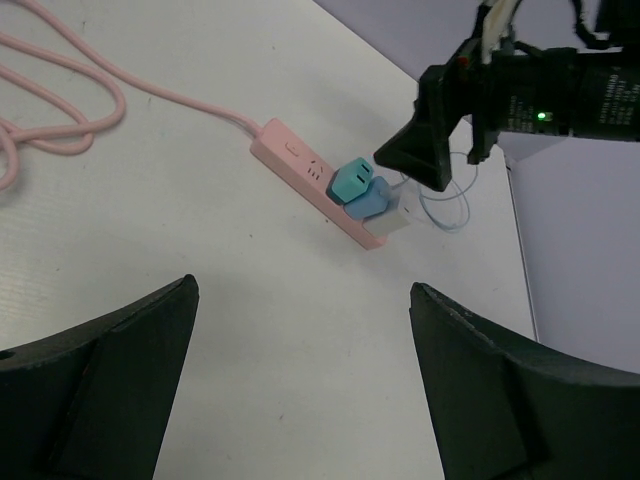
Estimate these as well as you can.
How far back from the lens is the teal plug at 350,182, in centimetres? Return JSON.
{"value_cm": 42.4}
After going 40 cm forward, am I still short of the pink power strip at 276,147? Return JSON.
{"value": false}
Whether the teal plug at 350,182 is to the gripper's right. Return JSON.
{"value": true}
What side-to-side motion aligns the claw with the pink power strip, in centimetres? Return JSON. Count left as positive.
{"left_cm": 4.3}
